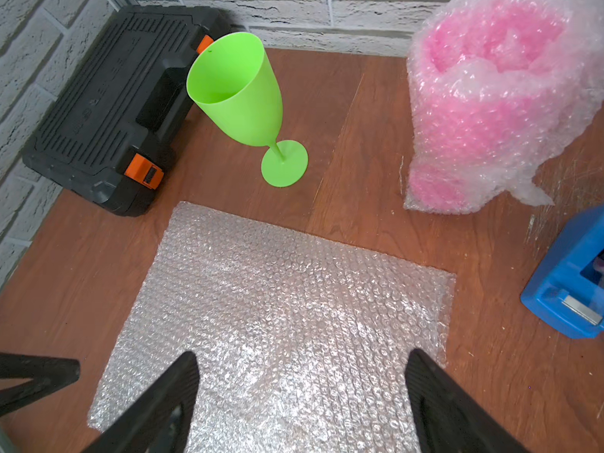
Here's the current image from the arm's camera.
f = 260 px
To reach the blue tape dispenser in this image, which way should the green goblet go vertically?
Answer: down
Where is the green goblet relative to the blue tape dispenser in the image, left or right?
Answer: left
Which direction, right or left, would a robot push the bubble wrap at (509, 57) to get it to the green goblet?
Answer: left
